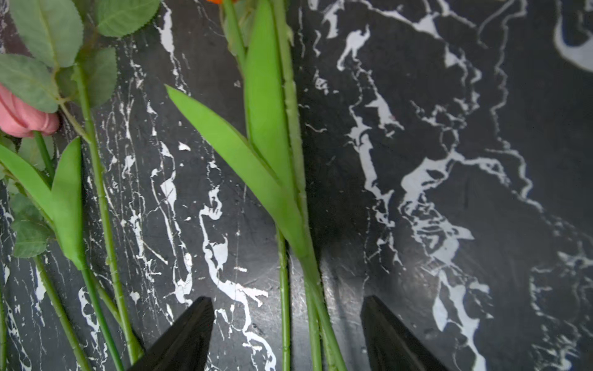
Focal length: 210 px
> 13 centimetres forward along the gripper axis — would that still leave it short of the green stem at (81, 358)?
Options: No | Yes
No
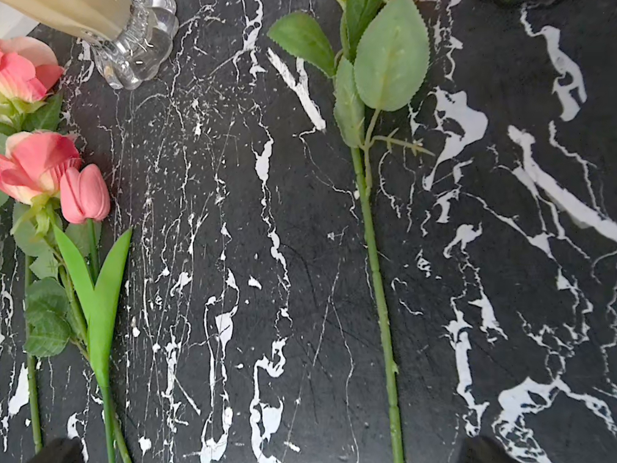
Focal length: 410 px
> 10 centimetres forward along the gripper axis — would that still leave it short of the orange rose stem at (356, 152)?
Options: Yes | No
Yes
